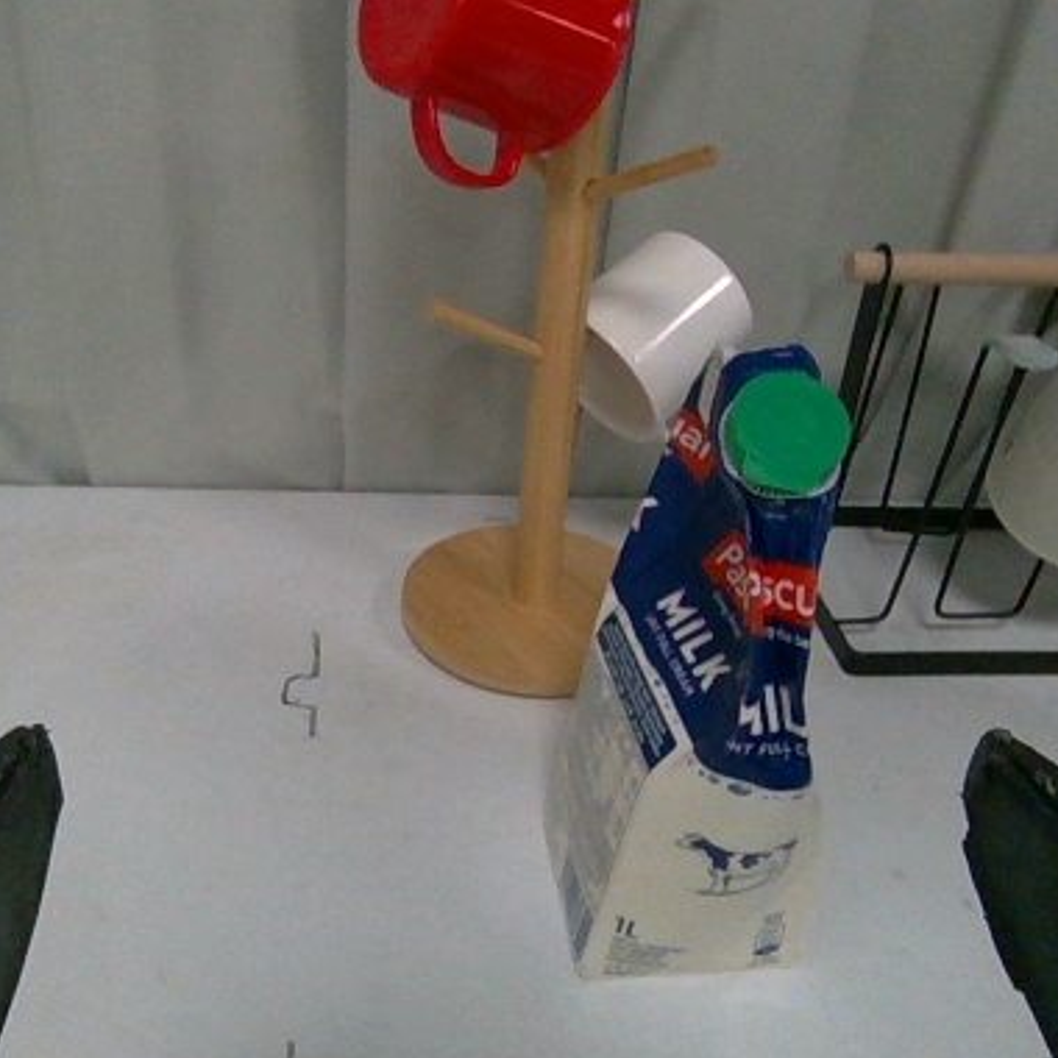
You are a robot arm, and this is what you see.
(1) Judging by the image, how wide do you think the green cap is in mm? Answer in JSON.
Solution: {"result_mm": 30}
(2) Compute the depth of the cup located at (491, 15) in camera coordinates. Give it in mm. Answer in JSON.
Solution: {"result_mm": 357}
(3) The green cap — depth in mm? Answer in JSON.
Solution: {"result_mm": 281}
